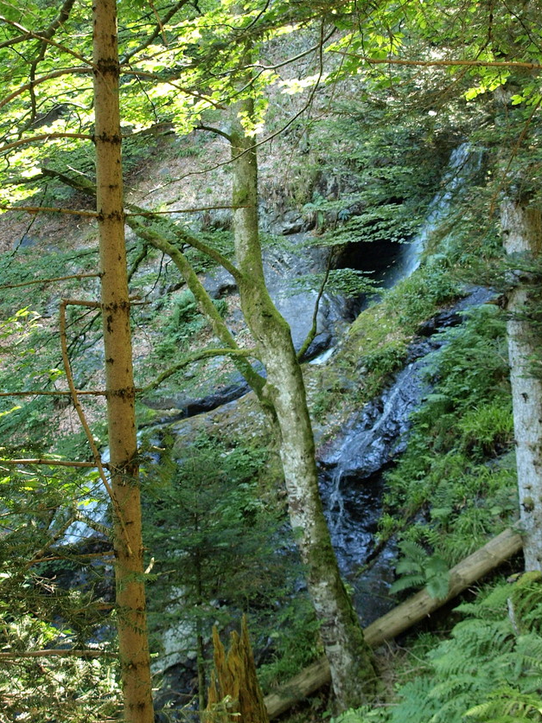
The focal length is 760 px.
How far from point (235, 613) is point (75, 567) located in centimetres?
586

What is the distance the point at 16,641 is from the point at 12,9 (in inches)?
126

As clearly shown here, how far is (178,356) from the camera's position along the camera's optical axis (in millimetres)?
12064

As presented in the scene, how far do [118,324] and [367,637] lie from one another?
23.0 ft

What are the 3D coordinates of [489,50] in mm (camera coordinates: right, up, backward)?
(1426, 2023, -4809)

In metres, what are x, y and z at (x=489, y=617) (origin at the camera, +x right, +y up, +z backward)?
(2.09, -2.43, -7.53)

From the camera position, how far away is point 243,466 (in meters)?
10.9

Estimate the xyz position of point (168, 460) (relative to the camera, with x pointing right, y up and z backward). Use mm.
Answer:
(-380, -364, -2875)

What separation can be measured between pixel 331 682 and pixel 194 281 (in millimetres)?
4623

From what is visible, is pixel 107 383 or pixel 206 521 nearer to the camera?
pixel 107 383

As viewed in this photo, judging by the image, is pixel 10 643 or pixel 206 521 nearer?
pixel 10 643

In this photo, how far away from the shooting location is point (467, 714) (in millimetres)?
4348

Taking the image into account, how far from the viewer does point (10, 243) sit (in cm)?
1622

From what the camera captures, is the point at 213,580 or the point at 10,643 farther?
the point at 213,580

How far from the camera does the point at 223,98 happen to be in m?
4.90

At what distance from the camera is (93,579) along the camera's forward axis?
2.82 metres

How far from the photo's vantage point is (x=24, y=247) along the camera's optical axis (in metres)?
16.5

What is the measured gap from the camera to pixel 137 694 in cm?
279

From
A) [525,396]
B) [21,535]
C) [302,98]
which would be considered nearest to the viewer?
[21,535]

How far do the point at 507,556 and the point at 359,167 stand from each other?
695 centimetres

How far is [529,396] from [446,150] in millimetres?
2715

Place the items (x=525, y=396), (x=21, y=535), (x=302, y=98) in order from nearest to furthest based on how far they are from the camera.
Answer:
1. (x=21, y=535)
2. (x=525, y=396)
3. (x=302, y=98)

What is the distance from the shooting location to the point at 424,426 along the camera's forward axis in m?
10.9
